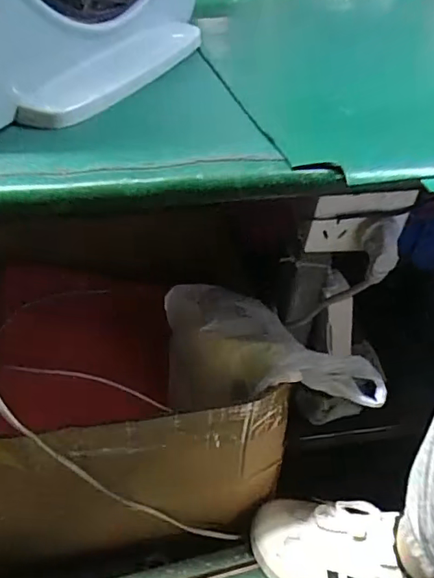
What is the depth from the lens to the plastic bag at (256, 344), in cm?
54.0
